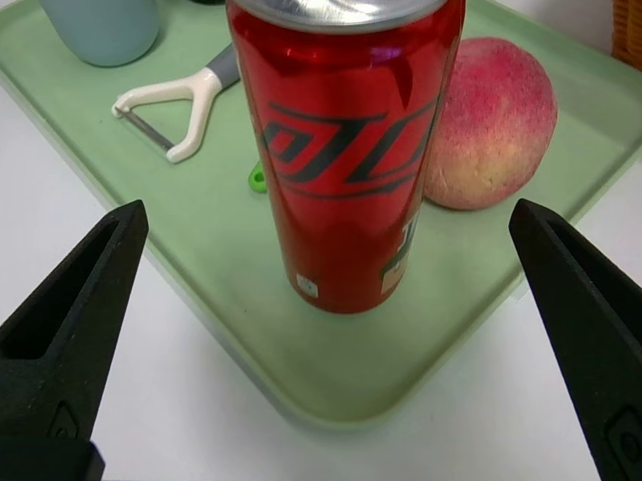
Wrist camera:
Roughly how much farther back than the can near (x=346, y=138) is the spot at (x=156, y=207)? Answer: 131 millimeters
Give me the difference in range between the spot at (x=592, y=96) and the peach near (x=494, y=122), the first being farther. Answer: 96 millimeters
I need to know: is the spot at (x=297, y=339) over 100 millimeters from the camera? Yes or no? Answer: yes
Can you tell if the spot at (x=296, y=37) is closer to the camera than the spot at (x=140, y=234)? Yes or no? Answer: yes
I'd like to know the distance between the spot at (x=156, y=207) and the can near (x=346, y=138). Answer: 162 millimeters
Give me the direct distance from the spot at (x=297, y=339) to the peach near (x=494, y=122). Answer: 125 millimeters
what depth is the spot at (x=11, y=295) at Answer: 221 millimeters
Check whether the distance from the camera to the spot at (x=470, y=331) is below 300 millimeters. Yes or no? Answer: yes
